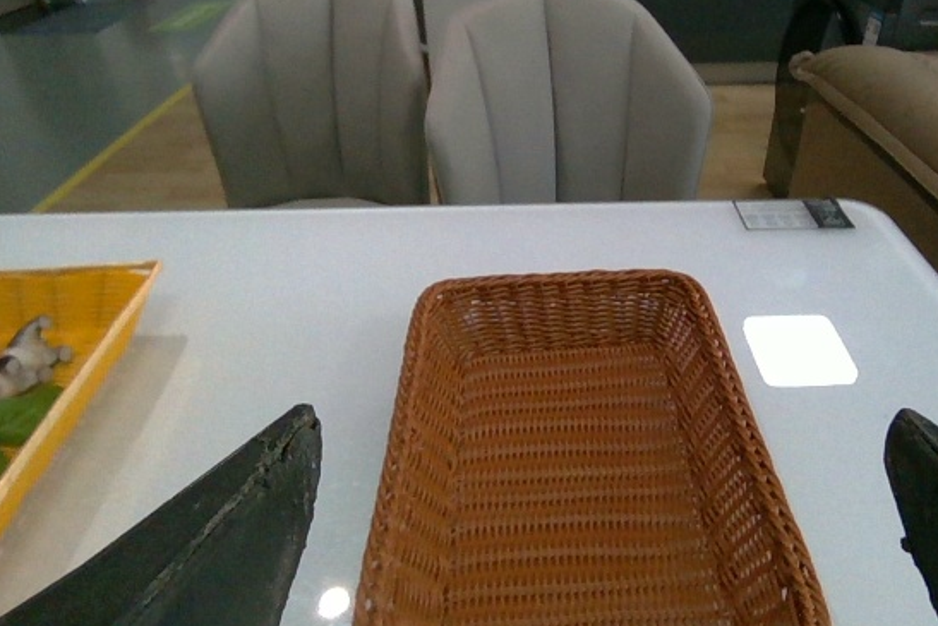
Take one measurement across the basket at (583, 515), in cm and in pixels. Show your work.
Real span ≈ 24.0 cm
Edges: (383, 475), (774, 472)
Apparent span = √((774 − 383)² + (475 − 472)²) = 391 px
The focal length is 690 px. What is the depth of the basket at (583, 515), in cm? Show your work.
Distance = focal length × real span / apparent span = 690 × 24.0 / 391 = 42.4 cm
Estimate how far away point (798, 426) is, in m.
0.544
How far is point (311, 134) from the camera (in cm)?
141.8
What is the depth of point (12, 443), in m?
0.516
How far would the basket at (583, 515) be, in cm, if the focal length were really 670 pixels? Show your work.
Distance = focal length × real span / apparent span = 670 × 24.0 / 391 = 41.1 cm
